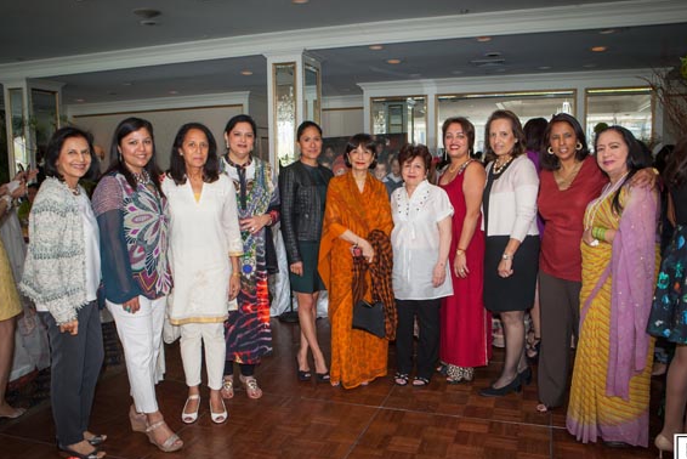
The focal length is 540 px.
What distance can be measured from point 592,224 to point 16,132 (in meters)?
9.27

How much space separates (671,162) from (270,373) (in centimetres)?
270

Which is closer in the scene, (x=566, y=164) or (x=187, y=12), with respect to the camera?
(x=566, y=164)

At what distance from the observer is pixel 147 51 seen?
7.56 metres

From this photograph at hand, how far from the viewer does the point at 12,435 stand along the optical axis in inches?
114

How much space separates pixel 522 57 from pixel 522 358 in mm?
5837

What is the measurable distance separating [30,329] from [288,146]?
4.04 m

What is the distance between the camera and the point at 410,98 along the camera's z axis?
34.6 ft

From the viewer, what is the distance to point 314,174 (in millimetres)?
3423

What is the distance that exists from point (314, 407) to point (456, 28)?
4793 millimetres

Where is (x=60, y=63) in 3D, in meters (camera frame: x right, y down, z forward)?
(-4.35, -2.54, 8.25)

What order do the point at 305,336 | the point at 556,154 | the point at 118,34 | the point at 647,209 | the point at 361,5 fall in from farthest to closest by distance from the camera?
the point at 118,34 → the point at 361,5 → the point at 305,336 → the point at 556,154 → the point at 647,209

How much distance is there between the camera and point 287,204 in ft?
11.0

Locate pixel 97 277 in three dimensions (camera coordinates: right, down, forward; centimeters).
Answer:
(-113, 22, 250)

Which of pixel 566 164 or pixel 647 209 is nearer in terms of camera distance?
pixel 647 209

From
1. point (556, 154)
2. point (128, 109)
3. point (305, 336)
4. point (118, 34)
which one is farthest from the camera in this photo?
point (128, 109)

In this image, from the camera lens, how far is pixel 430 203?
10.5 ft

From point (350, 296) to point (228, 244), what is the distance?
82cm

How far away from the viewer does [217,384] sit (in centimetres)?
297

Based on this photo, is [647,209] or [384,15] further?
[384,15]

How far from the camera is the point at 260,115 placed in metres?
12.4

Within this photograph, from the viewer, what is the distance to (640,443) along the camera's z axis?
2556mm

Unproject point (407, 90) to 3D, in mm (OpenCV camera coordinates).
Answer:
(1253, -2733, 10500)
